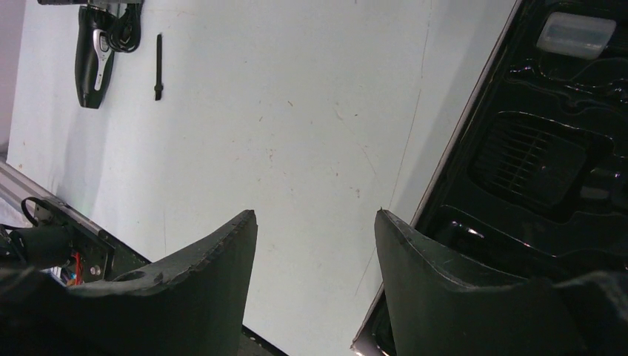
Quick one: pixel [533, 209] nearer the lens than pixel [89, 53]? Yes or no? Yes.
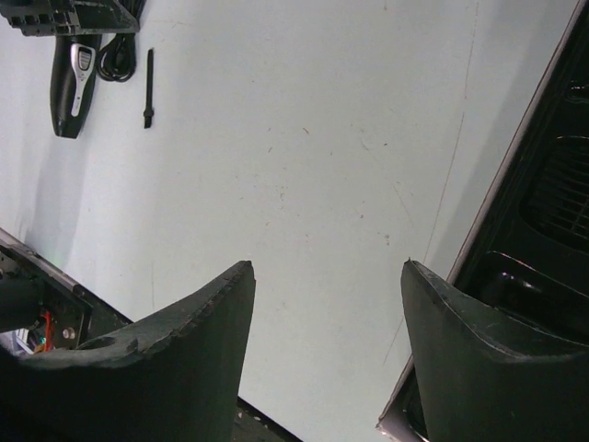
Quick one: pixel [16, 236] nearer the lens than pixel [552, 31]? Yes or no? No.
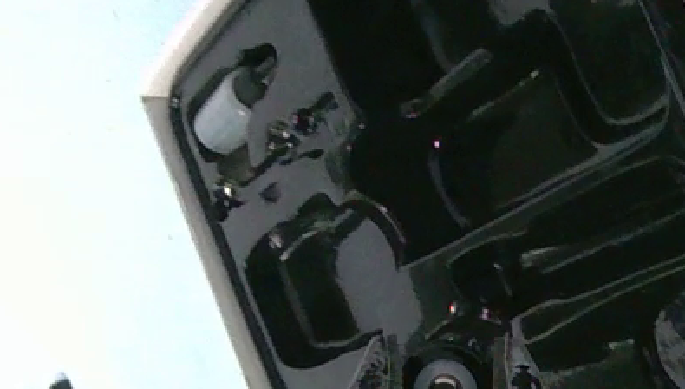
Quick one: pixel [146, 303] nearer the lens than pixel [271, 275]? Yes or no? No.
